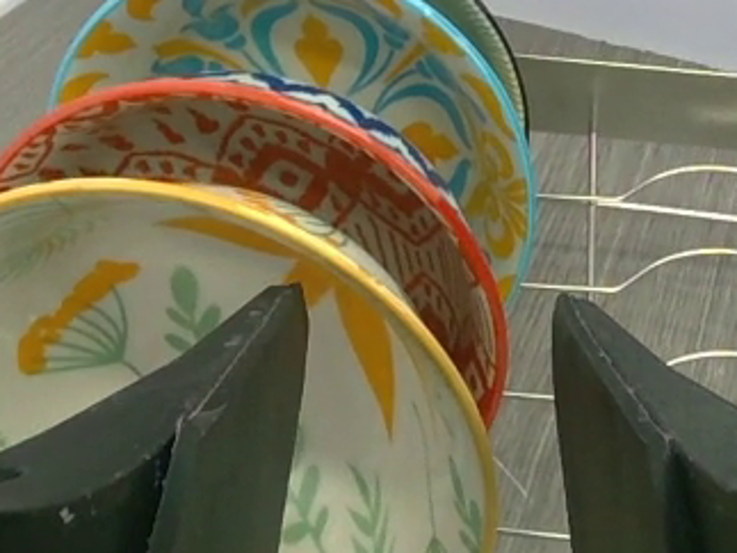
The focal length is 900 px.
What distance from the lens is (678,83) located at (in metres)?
0.277

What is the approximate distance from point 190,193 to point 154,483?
7.2 cm

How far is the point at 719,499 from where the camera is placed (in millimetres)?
64

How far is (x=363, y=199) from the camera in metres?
0.169

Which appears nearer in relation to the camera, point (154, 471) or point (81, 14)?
point (154, 471)

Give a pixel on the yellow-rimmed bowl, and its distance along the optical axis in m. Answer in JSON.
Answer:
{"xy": [51, 339], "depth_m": 0.201}

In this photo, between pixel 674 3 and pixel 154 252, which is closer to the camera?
pixel 154 252

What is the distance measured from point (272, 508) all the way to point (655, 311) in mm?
215

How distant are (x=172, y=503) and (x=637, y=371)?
54 millimetres

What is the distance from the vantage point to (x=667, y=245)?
32.8cm

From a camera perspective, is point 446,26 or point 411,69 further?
point 411,69

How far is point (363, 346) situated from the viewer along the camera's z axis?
0.633 ft

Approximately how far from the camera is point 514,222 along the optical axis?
21.1cm

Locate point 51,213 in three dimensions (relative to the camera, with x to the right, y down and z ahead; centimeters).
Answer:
(-5.6, -1.1, 16.2)

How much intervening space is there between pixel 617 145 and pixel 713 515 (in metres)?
0.323

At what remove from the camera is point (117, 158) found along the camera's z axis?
0.572 feet

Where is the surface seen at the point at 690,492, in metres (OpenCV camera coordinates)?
(0.026, 0.017, 0.070)

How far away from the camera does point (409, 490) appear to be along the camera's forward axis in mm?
194
